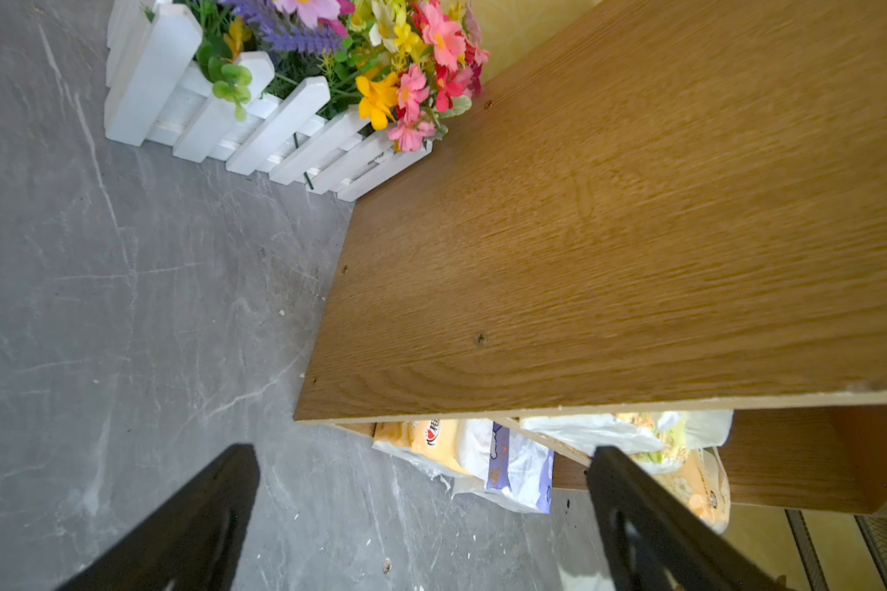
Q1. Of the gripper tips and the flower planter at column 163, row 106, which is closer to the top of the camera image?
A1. the flower planter at column 163, row 106

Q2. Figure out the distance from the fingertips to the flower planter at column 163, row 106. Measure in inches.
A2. 9.1 inches

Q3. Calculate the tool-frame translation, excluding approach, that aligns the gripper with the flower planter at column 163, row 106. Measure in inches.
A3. 5.9 inches left; 2.9 inches up

